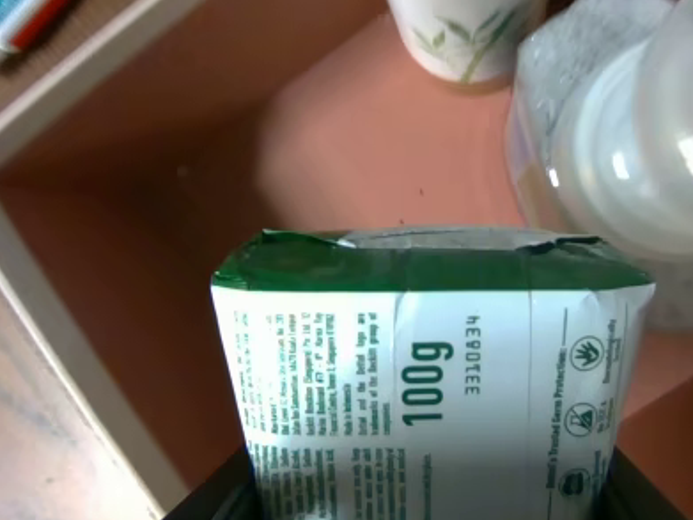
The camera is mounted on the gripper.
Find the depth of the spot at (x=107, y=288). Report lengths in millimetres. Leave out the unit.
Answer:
198
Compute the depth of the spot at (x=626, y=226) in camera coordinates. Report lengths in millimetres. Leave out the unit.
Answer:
95
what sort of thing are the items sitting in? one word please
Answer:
drawer
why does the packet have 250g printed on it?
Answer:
it doesn't, it says 100g
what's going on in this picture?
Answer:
a gripper is holding a green and white 100g packet above an open drawer or box with a reddish-brown inside, where a cup with a leaf pattern and a clear plastic container can be seen.
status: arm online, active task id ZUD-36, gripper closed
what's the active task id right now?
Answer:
the active task id is ZUD-36.
